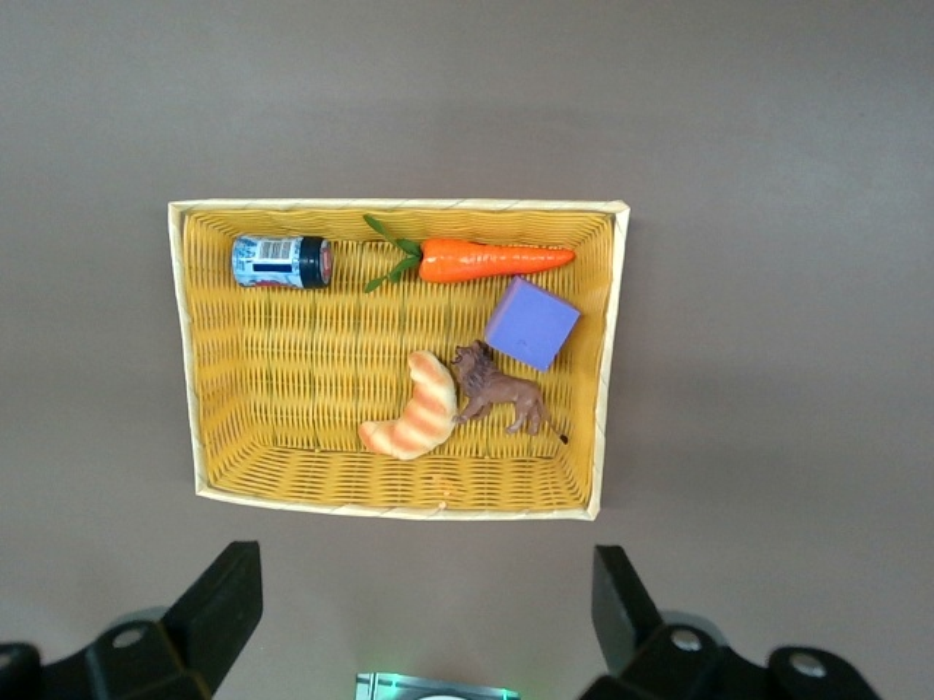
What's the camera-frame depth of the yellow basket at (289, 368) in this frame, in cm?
It's about 56.9 cm away.
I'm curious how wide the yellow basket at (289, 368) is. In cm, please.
Something like 38.0 cm.
